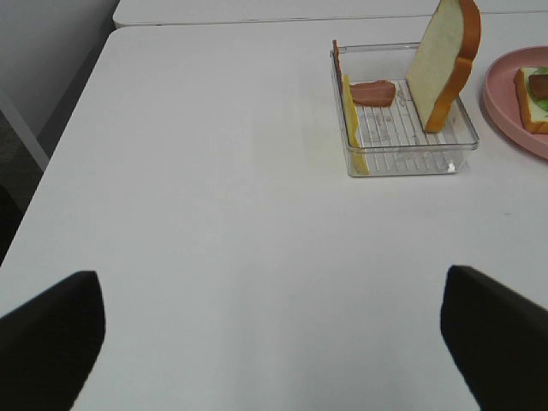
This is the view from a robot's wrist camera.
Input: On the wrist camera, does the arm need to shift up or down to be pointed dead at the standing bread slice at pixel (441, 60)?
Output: up
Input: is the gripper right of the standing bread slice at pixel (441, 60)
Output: No
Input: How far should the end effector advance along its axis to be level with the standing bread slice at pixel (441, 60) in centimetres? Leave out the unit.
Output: 38.5
